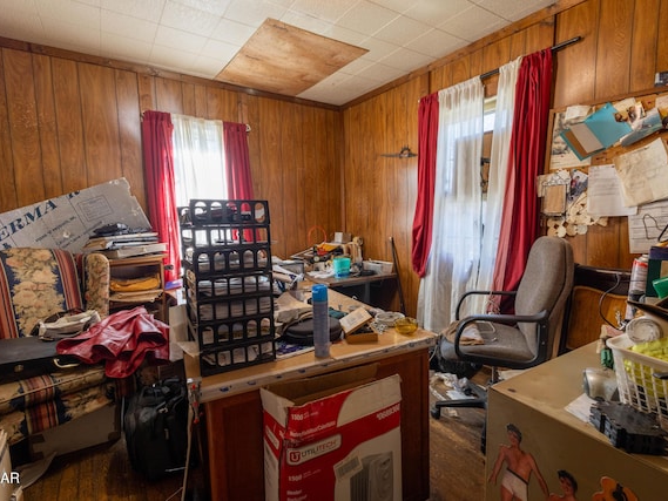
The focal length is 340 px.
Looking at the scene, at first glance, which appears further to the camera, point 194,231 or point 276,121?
point 276,121

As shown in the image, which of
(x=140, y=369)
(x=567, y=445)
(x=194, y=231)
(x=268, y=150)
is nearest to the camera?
(x=567, y=445)

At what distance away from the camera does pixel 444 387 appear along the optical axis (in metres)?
2.41

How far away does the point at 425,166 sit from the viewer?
2.99 m

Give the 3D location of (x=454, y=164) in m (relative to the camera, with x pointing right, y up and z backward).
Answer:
(0.99, 0.70, -2.76)

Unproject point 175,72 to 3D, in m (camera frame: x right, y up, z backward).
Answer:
(-1.42, 1.61, -3.10)

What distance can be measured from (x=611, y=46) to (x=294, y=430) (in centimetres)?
253

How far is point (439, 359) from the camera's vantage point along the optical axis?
194 cm

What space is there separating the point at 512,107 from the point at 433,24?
79cm

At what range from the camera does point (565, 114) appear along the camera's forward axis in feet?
6.81

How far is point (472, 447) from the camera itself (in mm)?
1807

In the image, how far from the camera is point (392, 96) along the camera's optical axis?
3362 mm

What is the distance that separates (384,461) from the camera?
3.74ft

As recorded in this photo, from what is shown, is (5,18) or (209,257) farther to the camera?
(5,18)

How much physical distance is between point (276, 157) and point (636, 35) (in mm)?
2979

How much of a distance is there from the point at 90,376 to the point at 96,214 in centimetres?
159

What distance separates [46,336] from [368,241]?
9.25 ft

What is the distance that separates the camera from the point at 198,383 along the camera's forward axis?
104 centimetres

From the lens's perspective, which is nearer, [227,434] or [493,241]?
[227,434]

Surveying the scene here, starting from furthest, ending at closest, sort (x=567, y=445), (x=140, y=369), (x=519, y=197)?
(x=519, y=197), (x=140, y=369), (x=567, y=445)

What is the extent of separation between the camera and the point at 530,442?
32.3 inches

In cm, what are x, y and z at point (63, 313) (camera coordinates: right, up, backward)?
(-167, -39, -215)

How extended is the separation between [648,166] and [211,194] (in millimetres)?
3262
